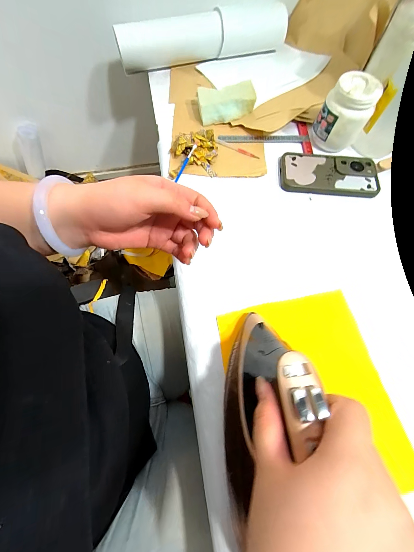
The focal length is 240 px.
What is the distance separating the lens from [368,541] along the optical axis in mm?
114

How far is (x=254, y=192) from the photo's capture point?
16.26 inches

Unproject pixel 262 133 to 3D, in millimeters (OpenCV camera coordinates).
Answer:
(102, -262, 435)

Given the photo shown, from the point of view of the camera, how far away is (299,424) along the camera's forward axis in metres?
0.17

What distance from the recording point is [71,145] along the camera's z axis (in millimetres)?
751

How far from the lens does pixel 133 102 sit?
615 millimetres

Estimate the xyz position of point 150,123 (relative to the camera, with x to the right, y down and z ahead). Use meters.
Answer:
(-0.163, -0.441, 0.685)

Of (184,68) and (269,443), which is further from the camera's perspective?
(184,68)

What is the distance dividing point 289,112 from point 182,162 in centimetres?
23.4

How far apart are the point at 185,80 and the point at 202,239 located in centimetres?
46.7

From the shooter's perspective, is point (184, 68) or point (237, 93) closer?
point (237, 93)

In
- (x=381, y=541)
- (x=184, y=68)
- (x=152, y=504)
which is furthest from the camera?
(x=184, y=68)

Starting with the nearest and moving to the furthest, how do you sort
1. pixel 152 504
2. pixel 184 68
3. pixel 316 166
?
pixel 152 504, pixel 316 166, pixel 184 68

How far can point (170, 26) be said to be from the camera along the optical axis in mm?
461

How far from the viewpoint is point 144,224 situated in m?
0.26

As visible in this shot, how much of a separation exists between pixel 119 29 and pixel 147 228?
1.545 feet

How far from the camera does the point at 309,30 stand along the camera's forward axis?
522mm

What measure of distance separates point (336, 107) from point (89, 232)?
417mm

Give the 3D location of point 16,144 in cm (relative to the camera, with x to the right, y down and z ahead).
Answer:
(-54.3, -37.4, 67.5)

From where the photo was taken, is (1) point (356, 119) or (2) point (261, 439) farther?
(1) point (356, 119)

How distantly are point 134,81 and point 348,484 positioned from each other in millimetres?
742

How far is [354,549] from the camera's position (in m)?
0.11

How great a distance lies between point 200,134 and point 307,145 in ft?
0.65
